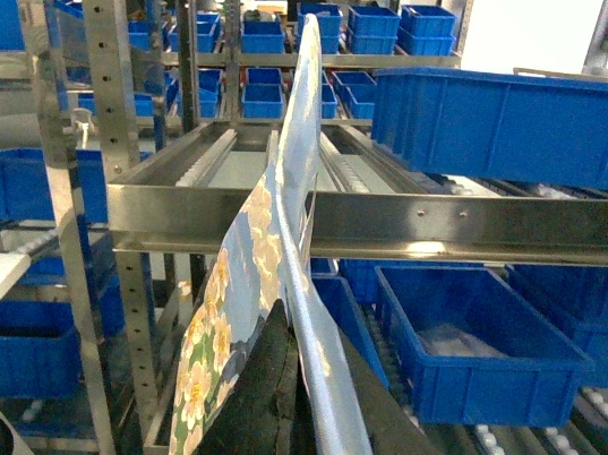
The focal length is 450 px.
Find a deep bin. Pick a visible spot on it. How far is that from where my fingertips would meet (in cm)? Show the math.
Where the fingertips would meet: pixel (298, 313), depth ≈ 10.1 cm
Deep bin: pixel (468, 337), depth ≈ 123.4 cm
Forward = object depth - fingertip depth = 123.4 - 10.1 = 113.3 cm
Right of the fingertips ≈ 56.2 cm
Down from the fingertips ≈ 32.5 cm
Total distance = √(forward² + right² + down²) = √(113.3² + 56.2² + 32.5²) = 130.6 cm
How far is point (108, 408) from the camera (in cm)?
95.2
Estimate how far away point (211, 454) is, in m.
0.063
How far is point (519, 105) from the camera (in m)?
0.722
